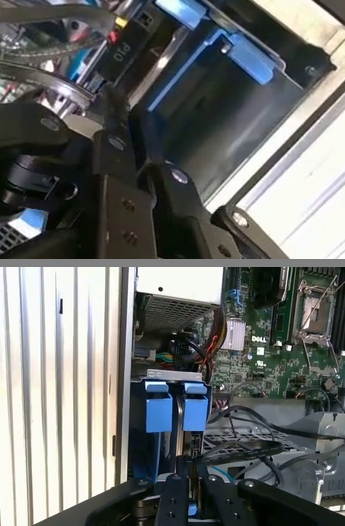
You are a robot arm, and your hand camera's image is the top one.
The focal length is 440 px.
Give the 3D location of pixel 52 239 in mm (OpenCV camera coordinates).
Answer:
(-23, 21, 83)

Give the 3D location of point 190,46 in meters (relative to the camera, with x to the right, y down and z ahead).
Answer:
(0.007, -0.036, 0.193)

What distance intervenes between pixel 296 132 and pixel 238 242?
0.181 feet

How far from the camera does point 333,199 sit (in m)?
0.345

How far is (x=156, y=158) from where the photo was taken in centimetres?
13.0

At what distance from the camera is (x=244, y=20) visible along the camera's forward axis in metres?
0.155

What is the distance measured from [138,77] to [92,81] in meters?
0.018

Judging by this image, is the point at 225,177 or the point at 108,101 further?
the point at 225,177

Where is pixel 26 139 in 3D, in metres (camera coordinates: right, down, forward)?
(-0.034, 0.002, 0.099)

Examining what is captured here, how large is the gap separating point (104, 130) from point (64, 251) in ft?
0.168

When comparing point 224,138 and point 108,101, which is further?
point 224,138

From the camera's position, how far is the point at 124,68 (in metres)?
0.164

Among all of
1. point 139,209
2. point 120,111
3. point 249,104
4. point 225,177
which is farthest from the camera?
point 249,104

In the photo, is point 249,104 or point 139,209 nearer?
point 139,209

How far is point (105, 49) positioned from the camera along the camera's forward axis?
161mm

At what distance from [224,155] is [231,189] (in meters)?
0.033

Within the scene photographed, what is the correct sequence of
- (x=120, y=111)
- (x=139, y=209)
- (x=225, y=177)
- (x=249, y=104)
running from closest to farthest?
(x=139, y=209) → (x=120, y=111) → (x=225, y=177) → (x=249, y=104)

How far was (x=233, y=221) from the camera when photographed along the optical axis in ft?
0.390

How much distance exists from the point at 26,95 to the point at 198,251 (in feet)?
0.766

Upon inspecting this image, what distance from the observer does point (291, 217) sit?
35.2 cm

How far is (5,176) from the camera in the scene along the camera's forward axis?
10.2 cm

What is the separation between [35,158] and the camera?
102mm
